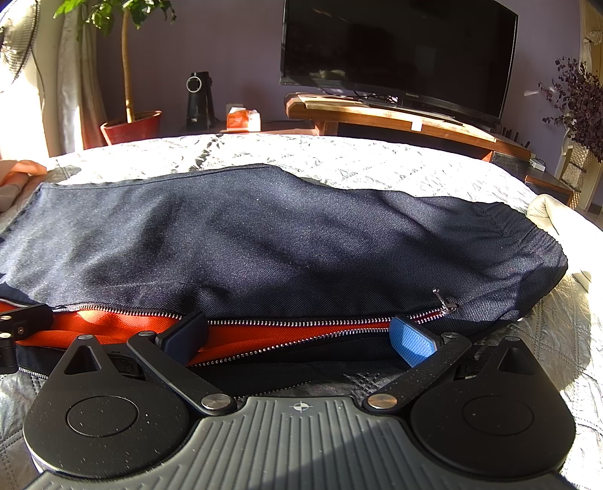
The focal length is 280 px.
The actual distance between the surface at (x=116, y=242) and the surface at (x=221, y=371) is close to 154 millimeters.
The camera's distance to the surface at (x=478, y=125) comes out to 1056 millimeters.
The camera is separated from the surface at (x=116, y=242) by 198 millimeters.
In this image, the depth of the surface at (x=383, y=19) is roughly 745 millimeters.
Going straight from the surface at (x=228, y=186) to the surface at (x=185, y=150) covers 185 millimeters.
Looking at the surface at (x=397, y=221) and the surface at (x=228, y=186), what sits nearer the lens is the surface at (x=397, y=221).
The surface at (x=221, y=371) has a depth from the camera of 119 millimeters.
